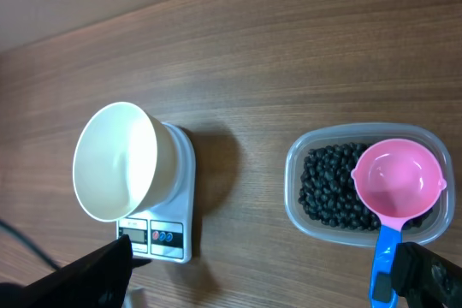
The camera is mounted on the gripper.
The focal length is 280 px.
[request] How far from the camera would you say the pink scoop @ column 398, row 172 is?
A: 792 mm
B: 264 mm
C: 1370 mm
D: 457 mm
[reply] B
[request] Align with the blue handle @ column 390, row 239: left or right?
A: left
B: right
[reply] B
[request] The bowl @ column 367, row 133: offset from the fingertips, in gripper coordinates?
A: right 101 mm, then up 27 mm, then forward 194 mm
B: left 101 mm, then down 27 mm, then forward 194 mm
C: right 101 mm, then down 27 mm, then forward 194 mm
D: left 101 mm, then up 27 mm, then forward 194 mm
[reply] C
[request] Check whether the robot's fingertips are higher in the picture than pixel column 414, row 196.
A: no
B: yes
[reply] A
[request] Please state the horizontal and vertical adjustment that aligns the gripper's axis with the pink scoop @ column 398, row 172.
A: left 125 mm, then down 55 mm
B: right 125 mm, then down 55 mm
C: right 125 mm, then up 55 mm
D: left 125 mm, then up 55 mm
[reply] B
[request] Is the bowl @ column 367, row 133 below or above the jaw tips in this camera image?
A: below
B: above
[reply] B
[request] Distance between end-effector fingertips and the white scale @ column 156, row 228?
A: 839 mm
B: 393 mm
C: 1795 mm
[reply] B
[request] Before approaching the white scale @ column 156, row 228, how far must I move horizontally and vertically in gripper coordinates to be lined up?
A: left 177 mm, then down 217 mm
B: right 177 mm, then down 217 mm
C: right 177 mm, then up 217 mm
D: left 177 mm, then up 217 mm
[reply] A
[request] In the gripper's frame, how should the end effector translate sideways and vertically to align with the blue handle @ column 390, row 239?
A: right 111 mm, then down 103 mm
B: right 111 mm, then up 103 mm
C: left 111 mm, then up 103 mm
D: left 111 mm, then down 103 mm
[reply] A
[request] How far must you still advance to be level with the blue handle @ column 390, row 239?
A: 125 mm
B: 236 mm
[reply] A
